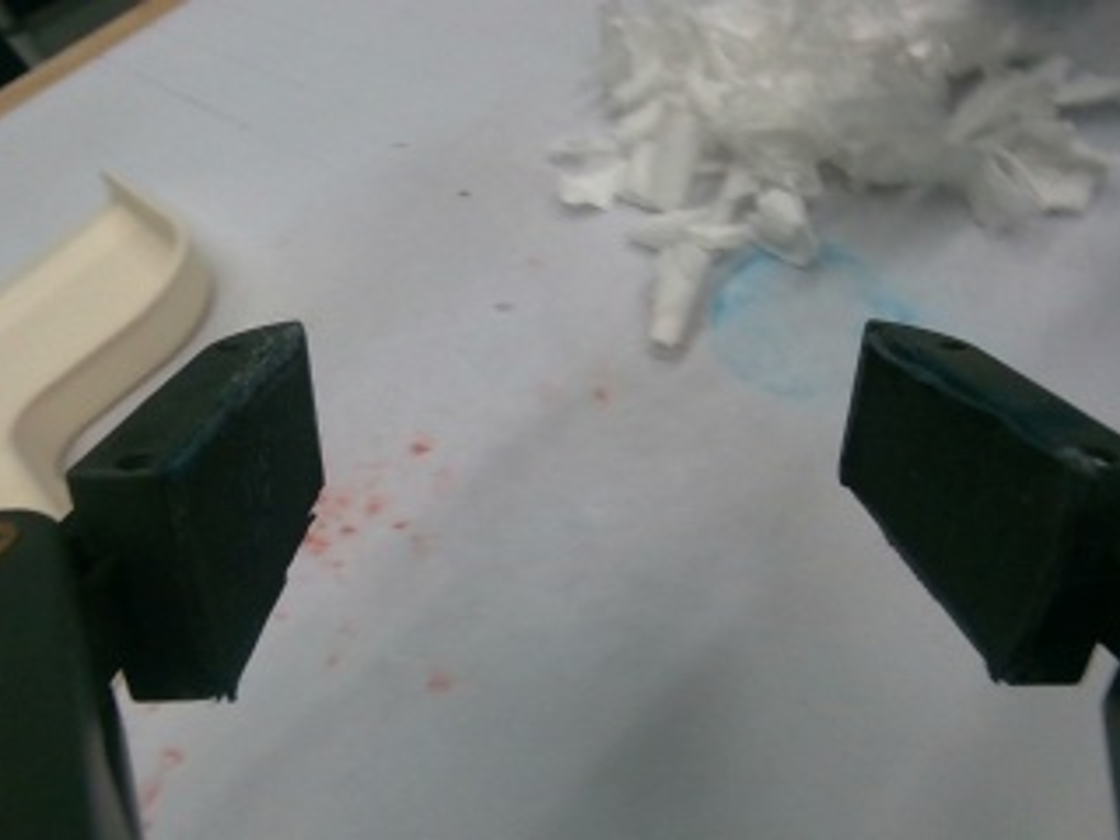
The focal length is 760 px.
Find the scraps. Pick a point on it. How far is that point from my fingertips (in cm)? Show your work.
Where the fingertips would meet: pixel (576, 387), depth ~ 10.8 cm
Scraps: pixel (831, 106), depth ~ 22.5 cm
Ahead = object depth - fingertip depth = 22.5 - 10.8 = 11.7 cm
Right of the fingertips ~ 8.1 cm
Down from the fingertips ~ -8.9 cm
Straight-line distance = sqrt(ahead**2 + right**2 + down**2) = sqrt(11.7**2 + 8.1**2 + (-8.9)**2) = 16.8 cm
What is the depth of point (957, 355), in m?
0.07
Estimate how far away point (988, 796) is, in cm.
11.9
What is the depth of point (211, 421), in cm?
8.2
